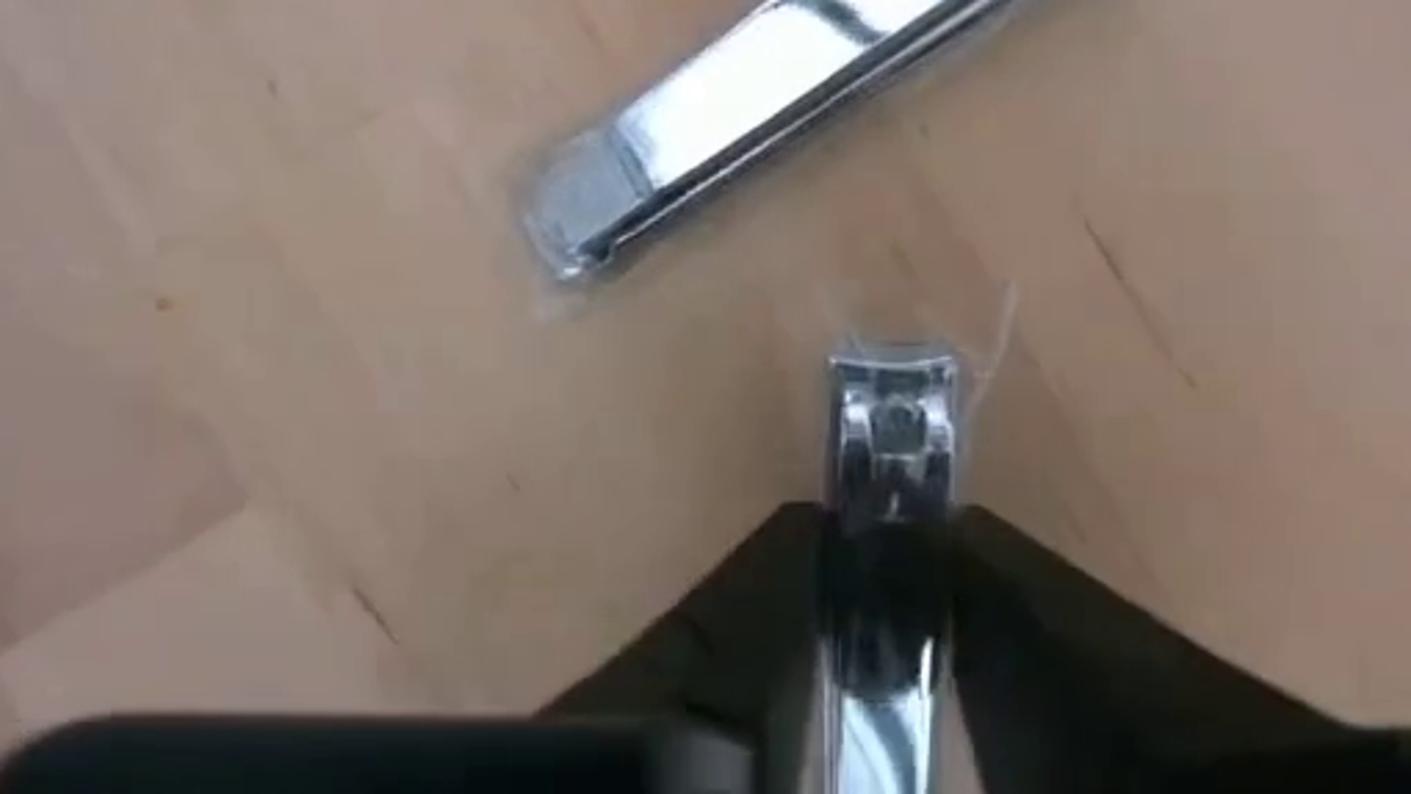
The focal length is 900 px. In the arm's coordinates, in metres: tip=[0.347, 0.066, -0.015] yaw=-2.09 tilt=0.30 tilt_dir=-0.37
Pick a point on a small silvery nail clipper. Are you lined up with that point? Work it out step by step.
Small silvery nail clipper: pixel (892, 421)
Spot straight below the gripper: (900, 535)
Gap right in the image ≈ -0.002 m
Gap up in the image ≈ 0.015 m
Image right, in the arm's axes = (cos(yaw), sin(yaw)) = (cos(-2.09), sin(-2.09)) = (-0.496, -0.868)
Image up, in the arm's axes = (-sin(yaw), cos(yaw)) = (0.868, -0.496)
Move = gap right * image right + gap up * image up = -0.002 * (-0.496, -0.868) + 0.015 * (0.868, -0.496) = (0.014, -0.006) m
Goal = tip + move = (0.347, 0.066) + (0.014, -0.006) = (0.361, 0.060) m
Length of the move = sqrt(0.014^2 + (-0.006)^2) = 0.015 m
Lined up (within 0.02 m)? 0.015 < 0.02, so yes
